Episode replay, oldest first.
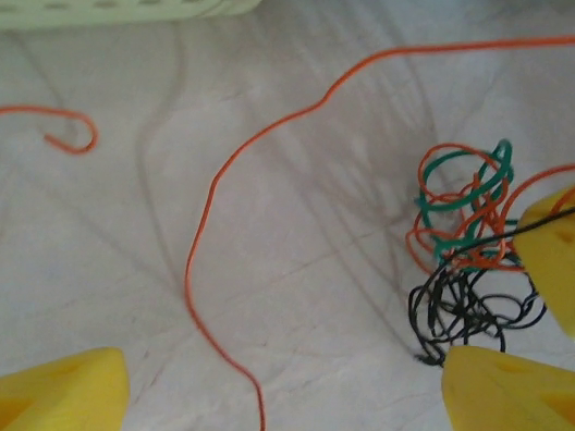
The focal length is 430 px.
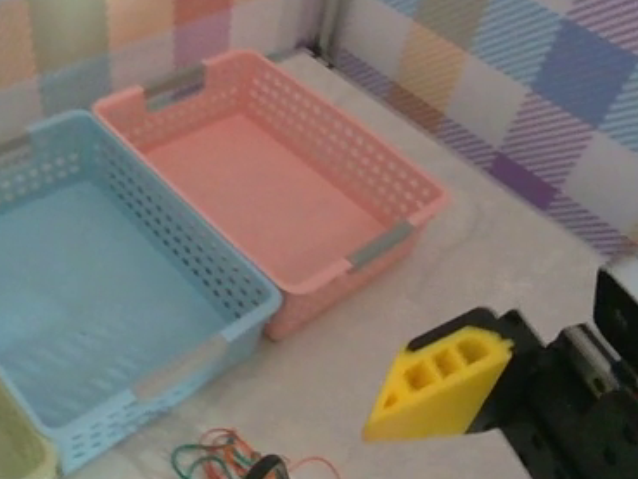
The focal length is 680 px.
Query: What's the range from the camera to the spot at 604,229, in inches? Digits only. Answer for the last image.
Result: 32.4
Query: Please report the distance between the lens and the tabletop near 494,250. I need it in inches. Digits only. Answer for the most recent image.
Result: 28.8
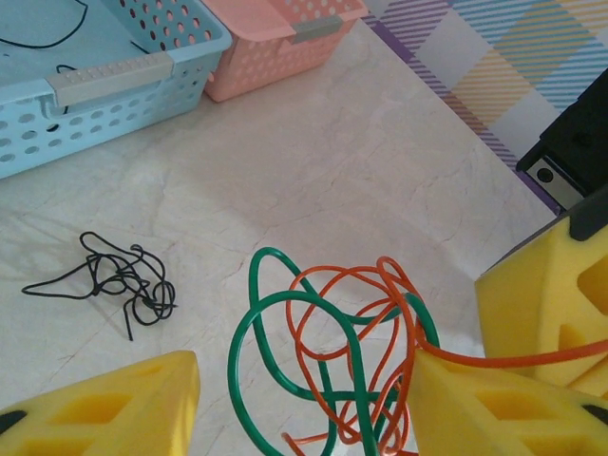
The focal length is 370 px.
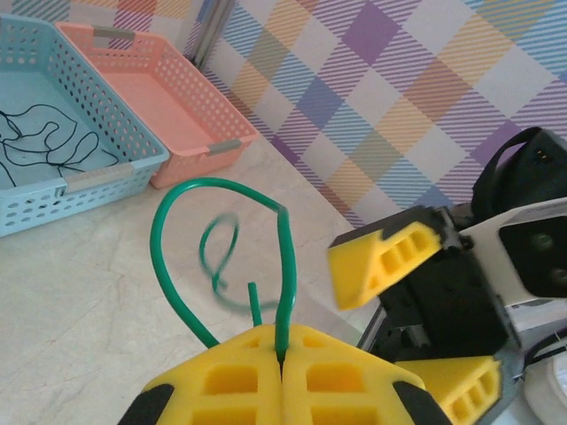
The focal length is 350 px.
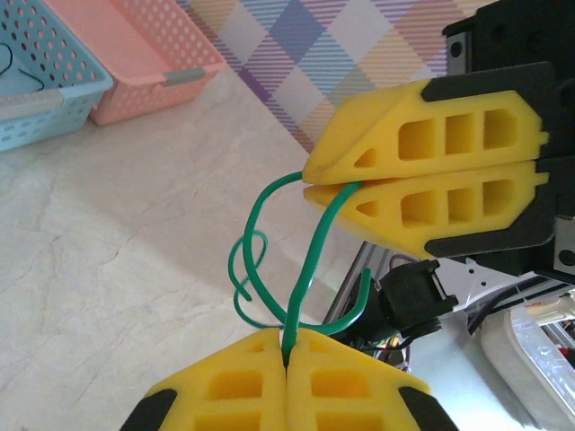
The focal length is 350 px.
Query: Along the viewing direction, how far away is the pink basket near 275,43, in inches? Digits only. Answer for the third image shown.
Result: 13.3
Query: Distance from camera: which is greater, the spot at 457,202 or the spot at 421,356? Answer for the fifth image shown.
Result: spot at 421,356
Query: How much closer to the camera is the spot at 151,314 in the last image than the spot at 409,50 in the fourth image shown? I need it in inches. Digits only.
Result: 12.7
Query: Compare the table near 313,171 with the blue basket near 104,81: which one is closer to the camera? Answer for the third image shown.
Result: blue basket
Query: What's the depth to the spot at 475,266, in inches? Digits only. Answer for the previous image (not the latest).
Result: 7.6
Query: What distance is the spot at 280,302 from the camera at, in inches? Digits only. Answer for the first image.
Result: 7.5
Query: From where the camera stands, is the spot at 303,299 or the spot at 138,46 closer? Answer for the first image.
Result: spot at 138,46
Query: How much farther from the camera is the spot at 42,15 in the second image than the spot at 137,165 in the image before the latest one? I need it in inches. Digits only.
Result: 8.8
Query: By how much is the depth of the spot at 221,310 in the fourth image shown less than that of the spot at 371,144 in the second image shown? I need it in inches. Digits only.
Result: 9.6
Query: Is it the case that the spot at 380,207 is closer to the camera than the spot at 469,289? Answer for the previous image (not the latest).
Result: nope
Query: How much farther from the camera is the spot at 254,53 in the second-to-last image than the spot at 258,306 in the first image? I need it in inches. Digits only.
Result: 25.6
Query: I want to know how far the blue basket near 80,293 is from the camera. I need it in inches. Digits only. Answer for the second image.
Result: 23.0
